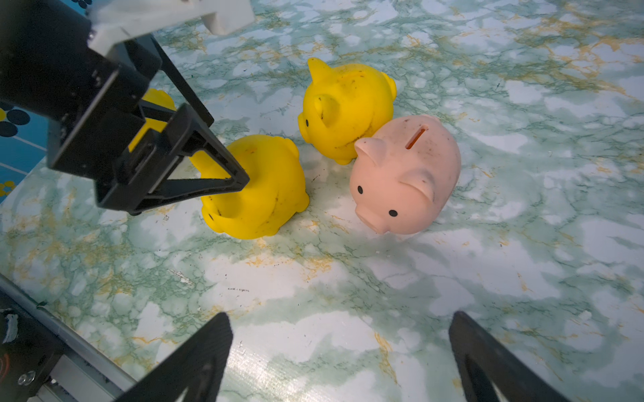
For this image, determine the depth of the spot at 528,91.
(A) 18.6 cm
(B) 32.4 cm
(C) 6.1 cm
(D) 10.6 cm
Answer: (B)
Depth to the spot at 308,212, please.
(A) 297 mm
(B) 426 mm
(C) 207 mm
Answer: (A)
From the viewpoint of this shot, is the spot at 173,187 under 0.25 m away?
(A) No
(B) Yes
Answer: (B)
